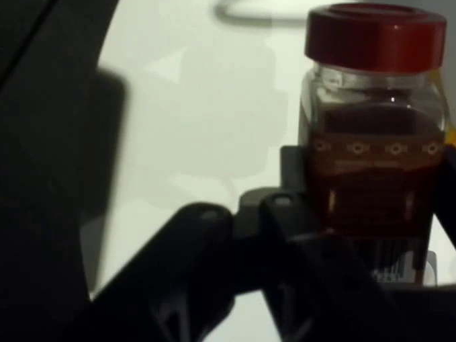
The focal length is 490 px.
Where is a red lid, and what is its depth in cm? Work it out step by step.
Location: (375, 39)
Edges: (306, 31), (444, 44)
Apparent size = √((444 − 306)² + (44 − 31)²) = 139 px
True size ≈ 4.1 cm
Distance = focal length × true size / apparent size = 490 × 4.1 / 139 = 14.5 cm
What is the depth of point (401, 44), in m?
0.14
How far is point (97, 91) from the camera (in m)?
0.35
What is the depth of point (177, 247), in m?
0.10
